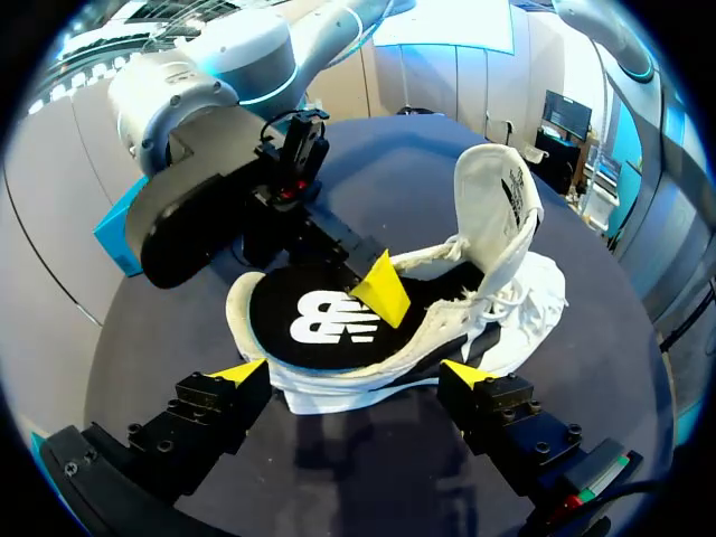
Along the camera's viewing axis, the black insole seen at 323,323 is 12.0 centimetres out.
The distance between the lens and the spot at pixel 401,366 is 11.2 centimetres.
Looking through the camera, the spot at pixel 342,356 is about 11.3 centimetres away.
